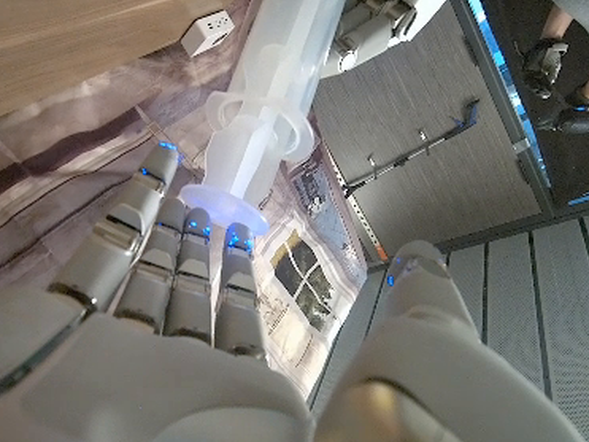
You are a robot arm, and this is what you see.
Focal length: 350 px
Q1. I need the actual distance from the spot at [424, 118] to the spot at [519, 256], not the on-screen one. Use centimetres. Format: JSON
A1. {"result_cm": 81}

Q2. Give me the depth of the spot at [529, 202]. Use centimetres. Format: JSON
A2. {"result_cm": 212}

Q3. What's the depth of the spot at [519, 256] in this frame in centimetres? Format: JSON
A3. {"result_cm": 204}

Q4. How far does the camera sit from the spot at [531, 23] in centimetres? Format: JSON
A4. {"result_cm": 181}

Q5. Distance to the spot at [424, 118] exceeds distance to the spot at [280, 202] by how much in centimetres? Format: JSON
A5. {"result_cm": 104}

